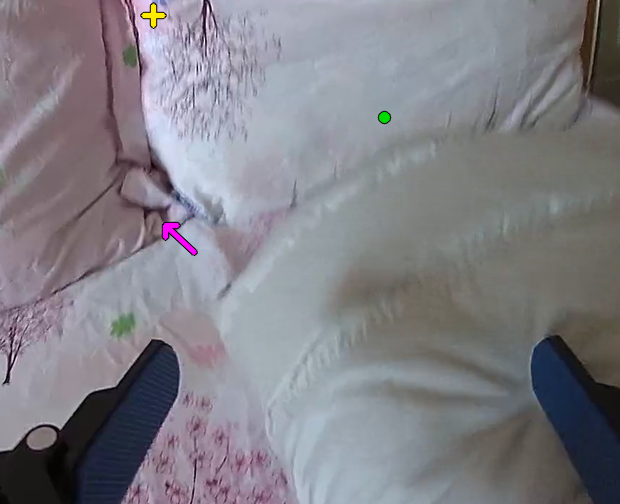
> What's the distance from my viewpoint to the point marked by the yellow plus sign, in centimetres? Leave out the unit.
33.5
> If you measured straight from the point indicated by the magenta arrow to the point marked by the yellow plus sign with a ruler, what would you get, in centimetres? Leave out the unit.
19.6
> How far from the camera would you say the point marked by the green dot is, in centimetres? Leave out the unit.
38.2
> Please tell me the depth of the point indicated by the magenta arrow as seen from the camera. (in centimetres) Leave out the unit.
41.0
